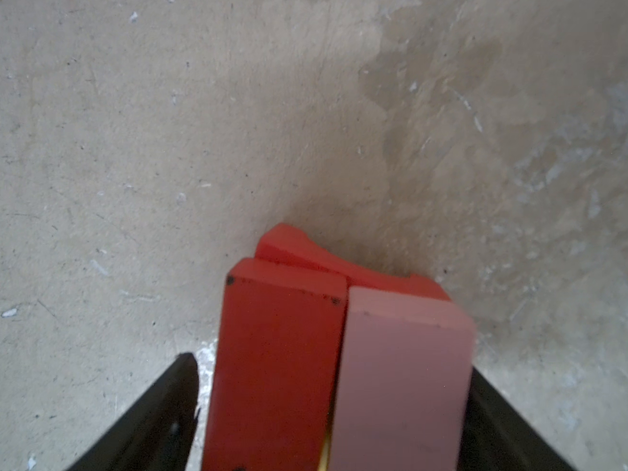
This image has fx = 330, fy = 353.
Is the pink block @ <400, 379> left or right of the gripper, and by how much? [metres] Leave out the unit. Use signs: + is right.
0.020
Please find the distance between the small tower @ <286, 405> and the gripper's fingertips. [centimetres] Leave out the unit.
1.9
